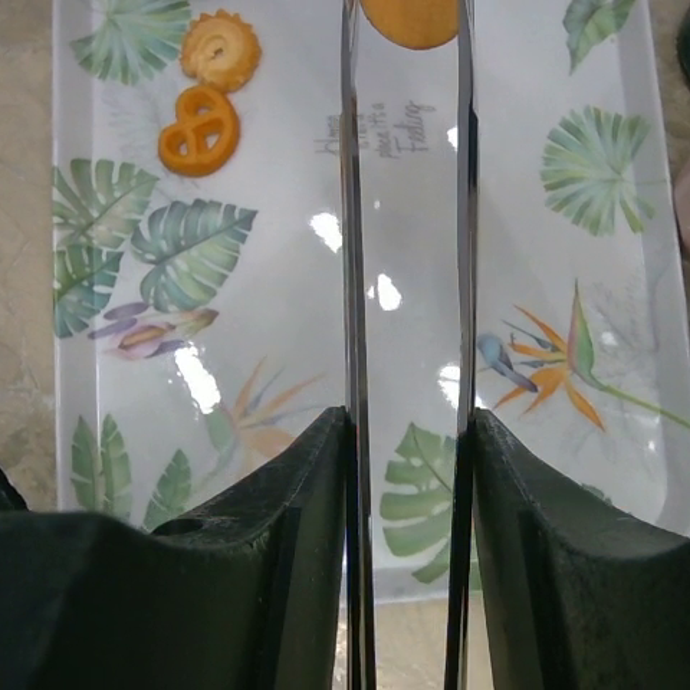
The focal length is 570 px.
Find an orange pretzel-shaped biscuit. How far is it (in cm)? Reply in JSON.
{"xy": [206, 114], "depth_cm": 28.5}
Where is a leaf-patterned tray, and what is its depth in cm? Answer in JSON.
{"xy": [199, 286], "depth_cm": 28.3}
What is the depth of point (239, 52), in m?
0.29
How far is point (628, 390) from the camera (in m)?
0.29
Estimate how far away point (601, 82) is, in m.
0.30
